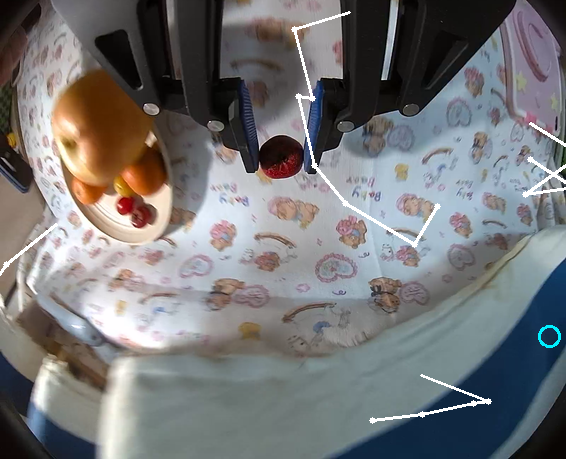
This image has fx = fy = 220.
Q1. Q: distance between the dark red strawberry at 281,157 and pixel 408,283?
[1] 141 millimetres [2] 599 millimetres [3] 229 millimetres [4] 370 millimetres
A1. 1

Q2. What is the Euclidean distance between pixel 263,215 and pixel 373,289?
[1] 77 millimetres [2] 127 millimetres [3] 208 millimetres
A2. 2

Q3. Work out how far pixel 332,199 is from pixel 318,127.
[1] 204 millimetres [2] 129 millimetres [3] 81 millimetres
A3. 2

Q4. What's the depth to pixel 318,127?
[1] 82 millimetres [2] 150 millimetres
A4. 1

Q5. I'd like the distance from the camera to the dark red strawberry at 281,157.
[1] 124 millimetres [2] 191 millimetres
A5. 1

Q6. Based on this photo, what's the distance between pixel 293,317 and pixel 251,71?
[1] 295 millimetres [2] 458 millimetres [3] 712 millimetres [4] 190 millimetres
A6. 4

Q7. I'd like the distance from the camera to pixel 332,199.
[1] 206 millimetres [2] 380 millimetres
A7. 1

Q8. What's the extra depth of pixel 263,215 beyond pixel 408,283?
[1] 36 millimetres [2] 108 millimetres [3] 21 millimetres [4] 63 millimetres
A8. 4

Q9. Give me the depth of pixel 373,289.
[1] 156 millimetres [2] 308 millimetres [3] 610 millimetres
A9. 1

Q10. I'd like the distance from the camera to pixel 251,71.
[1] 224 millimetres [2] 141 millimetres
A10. 2

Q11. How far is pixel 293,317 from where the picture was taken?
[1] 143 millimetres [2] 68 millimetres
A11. 1

